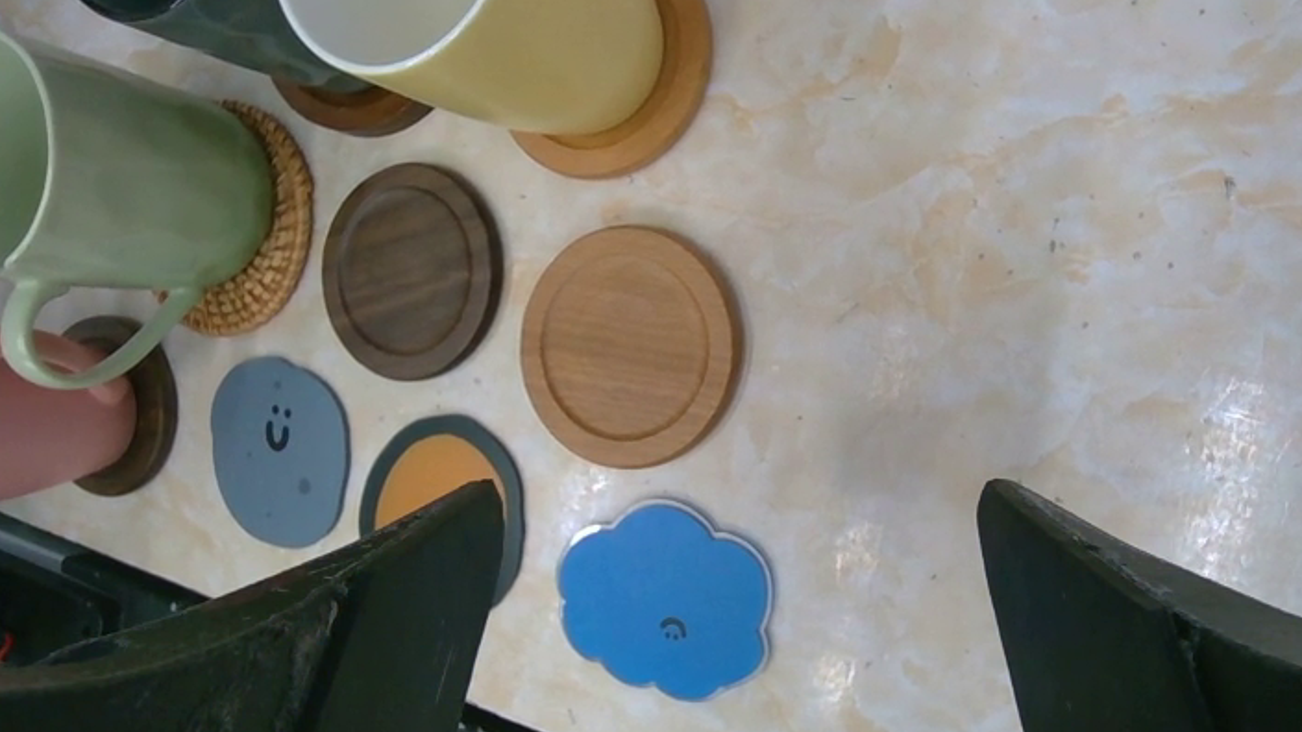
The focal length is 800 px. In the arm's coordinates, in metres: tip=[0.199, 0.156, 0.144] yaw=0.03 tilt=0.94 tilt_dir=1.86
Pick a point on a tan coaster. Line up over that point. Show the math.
Tan coaster: pixel (600, 156)
Going straight down, the gripper lands at: (875, 454)
Gap right in the image ≈ -0.101 m
Gap up in the image ≈ 0.109 m
Image right, in the arm's axes = (cos(yaw), sin(yaw)) = (cos(0.03), sin(0.03)) = (1.000, 0.030)
Image up, in the arm's axes = (-sin(yaw), cos(yaw)) = (-0.030, 1.000)
Move = gap right × image right + gap up × image up = -0.101 × (1.000, 0.030) + 0.109 × (-0.030, 1.000) = (-0.104, 0.106) m
New position = tip + move = (0.199, 0.156) + (-0.104, 0.106) = (0.095, 0.262) m
Distance to move = √((-0.104)² + 0.106²) = 0.148 m
Lined up to begin with (within 0.02 m)? 0.148 ≥ 0.02, so no
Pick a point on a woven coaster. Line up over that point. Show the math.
Woven coaster: pixel (239, 304)
Going straight down, the gripper lands at: (875, 454)
Gap right in the image ≈ -0.288 m
Gap up in the image ≈ 0.062 m
Image right, in the arm's axes = (cos(yaw), sin(yaw)) = (cos(0.03), sin(0.03)) = (1.000, 0.030)
Image up, in the arm's axes = (-sin(yaw), cos(yaw)) = (-0.030, 1.000)
Move = gap right × image right + gap up × image up = -0.288 × (1.000, 0.030) + 0.062 × (-0.030, 1.000) = (-0.290, 0.053) m
New position = tip + move = (0.199, 0.156) + (-0.290, 0.053) = (-0.091, 0.209) m
Distance to move = √((-0.290)² + 0.053²) = 0.295 m
Lined up to begin with (within 0.02 m)? 0.295 ≥ 0.02, so no
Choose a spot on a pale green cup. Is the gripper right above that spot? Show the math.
Pale green cup: pixel (124, 195)
Going straight down, the gripper lands at: (875, 454)
Gap right in the image ≈ -0.261 m
Gap up in the image ≈ 0.093 m
Image right, in the arm's axes = (cos(yaw), sin(yaw)) = (cos(0.03), sin(0.03)) = (1.000, 0.030)
Image up, in the arm's axes = (-sin(yaw), cos(yaw)) = (-0.030, 1.000)
Move = gap right × image right + gap up × image up = -0.261 × (1.000, 0.030) + 0.093 × (-0.030, 1.000) = (-0.264, 0.085) m
New position = tip + move = (0.199, 0.156) + (-0.264, 0.085) = (-0.065, 0.241) m
Distance to move = √((-0.264)² + 0.085²) = 0.277 m
Lined up (within 0.02 m)? 0.277 ≥ 0.02, so no
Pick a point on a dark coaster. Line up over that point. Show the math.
Dark coaster: pixel (415, 259)
Going straight down, the gripper lands at: (875, 454)
Gap right in the image ≈ -0.189 m
Gap up in the image ≈ 0.076 m
Image right, in the arm's axes = (cos(yaw), sin(yaw)) = (cos(0.03), sin(0.03)) = (1.000, 0.030)
Image up, in the arm's axes = (-sin(yaw), cos(yaw)) = (-0.030, 1.000)
Move = gap right × image right + gap up × image up = -0.189 × (1.000, 0.030) + 0.076 × (-0.030, 1.000) = (-0.191, 0.070) m
New position = tip + move = (0.199, 0.156) + (-0.191, 0.070) = (0.008, 0.226) m
Distance to move = √((-0.191)² + 0.070²) = 0.203 m
Lined up to begin with (within 0.02 m)? 0.203 ≥ 0.02, so no
